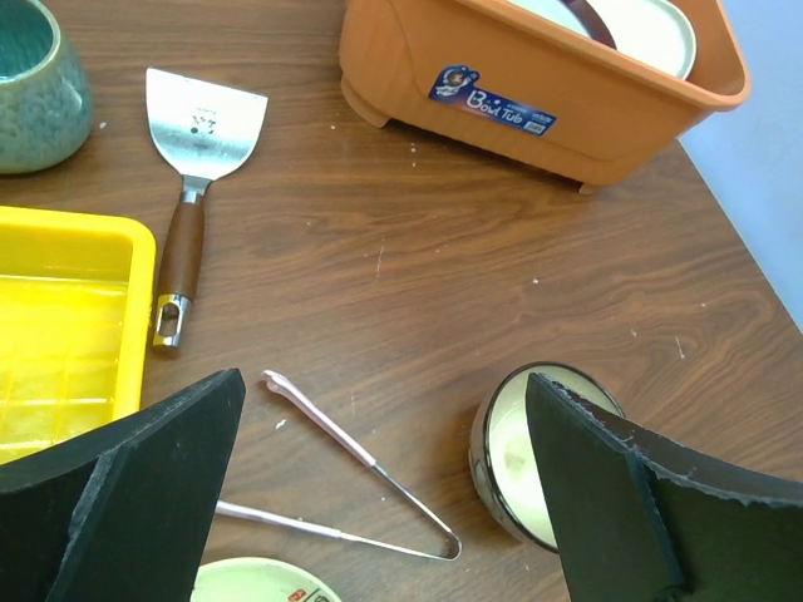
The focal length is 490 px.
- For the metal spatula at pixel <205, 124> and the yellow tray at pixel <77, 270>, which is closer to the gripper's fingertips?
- The yellow tray.
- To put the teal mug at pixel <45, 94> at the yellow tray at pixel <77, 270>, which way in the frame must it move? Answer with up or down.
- Down.
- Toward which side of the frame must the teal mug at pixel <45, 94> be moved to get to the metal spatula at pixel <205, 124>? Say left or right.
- Right.
